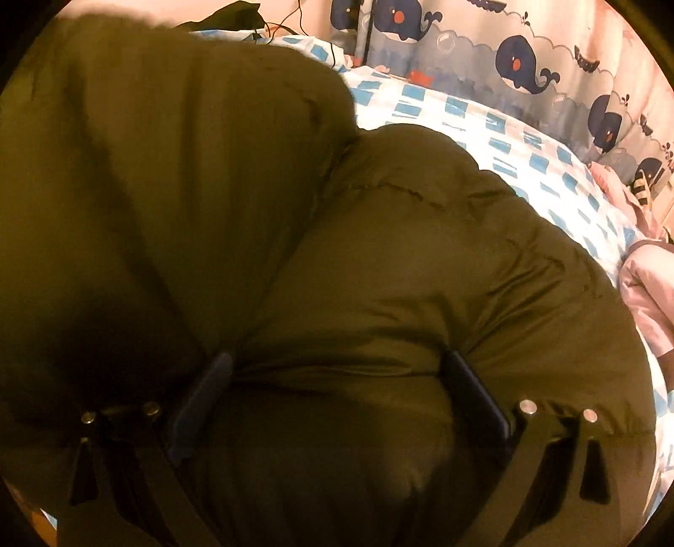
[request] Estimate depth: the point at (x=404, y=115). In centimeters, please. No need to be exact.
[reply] 46 cm
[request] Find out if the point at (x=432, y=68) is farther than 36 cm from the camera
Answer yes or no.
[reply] Yes
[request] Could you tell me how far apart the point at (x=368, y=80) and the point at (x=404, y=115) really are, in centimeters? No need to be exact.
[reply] 20 cm
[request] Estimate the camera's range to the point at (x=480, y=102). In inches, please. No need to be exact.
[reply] 26 in
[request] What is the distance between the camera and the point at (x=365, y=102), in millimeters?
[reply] 467 mm
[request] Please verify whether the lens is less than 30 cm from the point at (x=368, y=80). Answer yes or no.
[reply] No
